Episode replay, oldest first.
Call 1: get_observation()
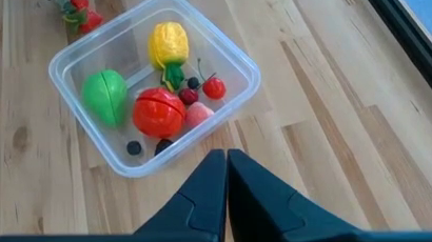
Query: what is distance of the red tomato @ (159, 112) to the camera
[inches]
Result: Approx. 13.7 inches
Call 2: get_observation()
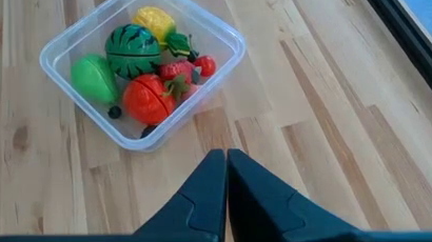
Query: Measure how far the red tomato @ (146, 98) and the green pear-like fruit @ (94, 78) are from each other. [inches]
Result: Approx. 2.7 inches
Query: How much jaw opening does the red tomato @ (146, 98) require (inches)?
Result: Approx. 2.0 inches
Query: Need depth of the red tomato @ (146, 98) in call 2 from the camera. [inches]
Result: Approx. 13.8 inches
